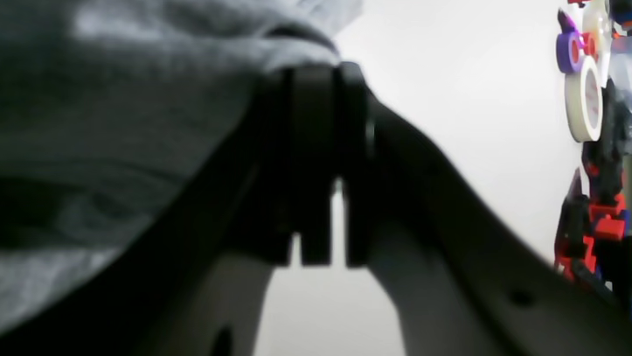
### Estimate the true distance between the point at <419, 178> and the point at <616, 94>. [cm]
about 83.7 cm

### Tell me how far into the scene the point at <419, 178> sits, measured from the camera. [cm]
about 7.9 cm

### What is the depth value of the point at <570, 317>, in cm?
about 5.6 cm

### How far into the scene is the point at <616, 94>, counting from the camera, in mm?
about 754 mm

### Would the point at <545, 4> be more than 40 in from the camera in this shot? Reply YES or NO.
NO

